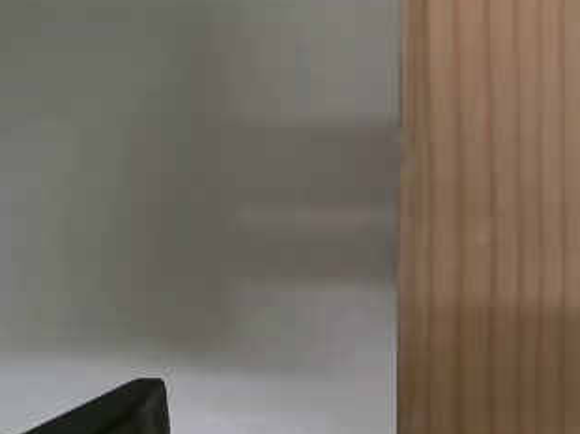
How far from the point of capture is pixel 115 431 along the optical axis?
0.090m

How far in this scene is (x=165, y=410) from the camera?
10.8cm

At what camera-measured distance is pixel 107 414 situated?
9.3 centimetres

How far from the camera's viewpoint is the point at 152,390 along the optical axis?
104 mm
